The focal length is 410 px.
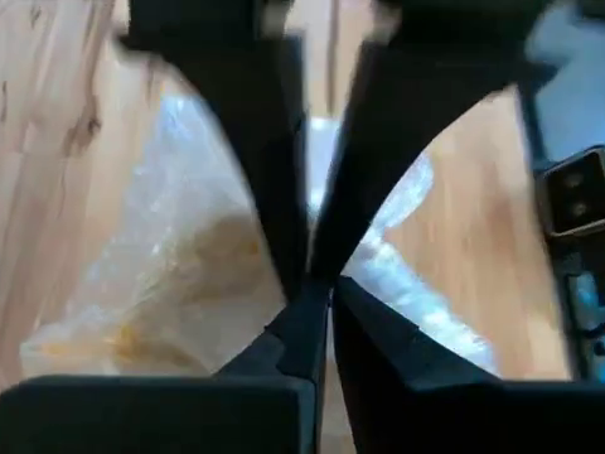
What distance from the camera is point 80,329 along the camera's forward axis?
18.2 cm

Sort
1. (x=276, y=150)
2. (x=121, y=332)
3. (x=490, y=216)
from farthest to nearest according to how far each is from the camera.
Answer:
(x=490, y=216)
(x=121, y=332)
(x=276, y=150)

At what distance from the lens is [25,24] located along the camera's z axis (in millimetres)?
230

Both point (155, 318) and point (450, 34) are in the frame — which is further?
point (155, 318)

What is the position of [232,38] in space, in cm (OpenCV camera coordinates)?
(-1.2, -3.3, 7.0)

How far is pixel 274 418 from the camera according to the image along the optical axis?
35mm

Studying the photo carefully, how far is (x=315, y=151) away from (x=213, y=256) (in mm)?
86

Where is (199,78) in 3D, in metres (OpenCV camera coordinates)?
(-0.020, -0.029, 0.078)

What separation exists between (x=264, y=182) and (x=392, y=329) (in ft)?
0.136

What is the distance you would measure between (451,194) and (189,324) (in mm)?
174

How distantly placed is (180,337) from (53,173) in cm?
11.0

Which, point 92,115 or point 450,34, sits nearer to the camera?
point 450,34

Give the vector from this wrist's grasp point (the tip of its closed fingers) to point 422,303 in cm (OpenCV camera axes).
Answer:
(6.0, 2.2, 11.6)

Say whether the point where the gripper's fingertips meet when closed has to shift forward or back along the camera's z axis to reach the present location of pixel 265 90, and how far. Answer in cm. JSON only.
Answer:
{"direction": "back", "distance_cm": 3.1}

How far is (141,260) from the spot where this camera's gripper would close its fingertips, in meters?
0.122

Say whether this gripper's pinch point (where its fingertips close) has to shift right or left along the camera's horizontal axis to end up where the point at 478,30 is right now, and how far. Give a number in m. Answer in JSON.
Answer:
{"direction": "right", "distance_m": 0.022}

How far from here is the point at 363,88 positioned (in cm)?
7.7

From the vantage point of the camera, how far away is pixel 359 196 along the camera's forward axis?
0.299 ft

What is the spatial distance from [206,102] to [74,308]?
0.497ft

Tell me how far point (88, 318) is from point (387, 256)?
0.514ft

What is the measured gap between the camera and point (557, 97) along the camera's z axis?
1.003 feet

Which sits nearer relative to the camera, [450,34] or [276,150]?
[450,34]

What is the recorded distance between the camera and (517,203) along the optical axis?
0.876ft

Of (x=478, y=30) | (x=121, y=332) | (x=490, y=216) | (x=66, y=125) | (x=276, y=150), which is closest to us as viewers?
(x=478, y=30)

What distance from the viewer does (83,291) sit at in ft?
0.628

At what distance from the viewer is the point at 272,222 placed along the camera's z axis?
0.319ft

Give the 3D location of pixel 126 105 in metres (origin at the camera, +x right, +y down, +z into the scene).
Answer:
(-0.101, -0.070, 0.229)
